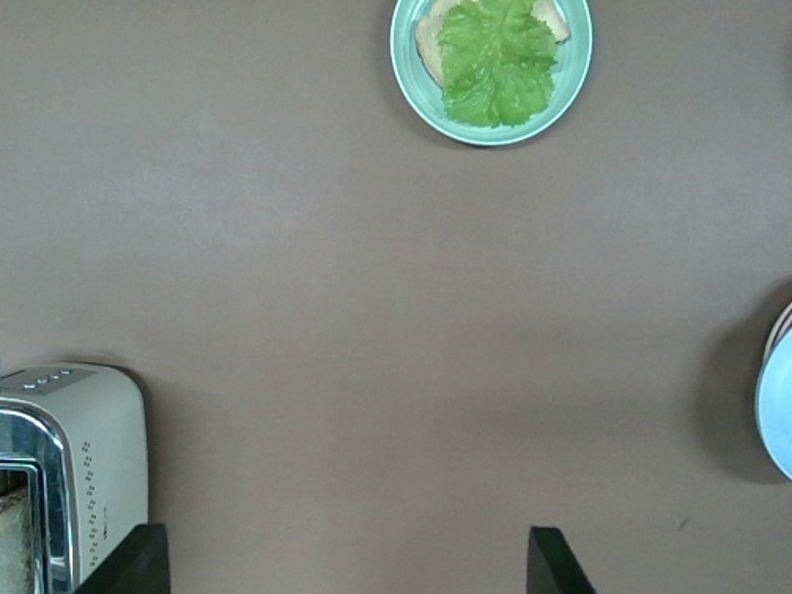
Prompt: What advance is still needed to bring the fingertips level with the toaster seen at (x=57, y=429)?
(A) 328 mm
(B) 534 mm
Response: (A)

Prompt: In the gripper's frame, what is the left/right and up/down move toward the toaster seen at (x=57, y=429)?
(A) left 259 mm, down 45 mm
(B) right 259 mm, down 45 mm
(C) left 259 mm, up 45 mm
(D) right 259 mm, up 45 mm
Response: (A)

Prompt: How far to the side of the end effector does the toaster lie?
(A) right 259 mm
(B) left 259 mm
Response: (B)

